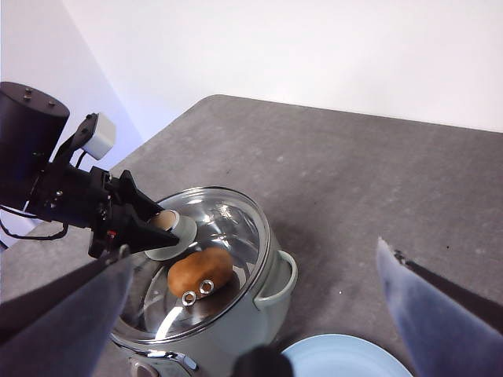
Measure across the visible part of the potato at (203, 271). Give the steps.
Physical size ≈ 9.3 cm
Endpoints: (169, 289), (231, 258)
Size in the image = √((231 - 169)² + (289 - 258)²) = 69 px
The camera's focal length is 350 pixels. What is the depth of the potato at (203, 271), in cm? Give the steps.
Distance = focal length × physical size / size in the image = 350 × 9.3 / 69 = 47.2 cm
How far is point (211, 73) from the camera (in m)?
1.060
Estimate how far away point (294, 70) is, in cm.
86.4
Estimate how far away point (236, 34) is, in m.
0.898
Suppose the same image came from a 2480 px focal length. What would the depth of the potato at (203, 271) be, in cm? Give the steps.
Distance = focal length × physical size / size in the image = 2480 × 9.3 / 69 = 334.3 cm
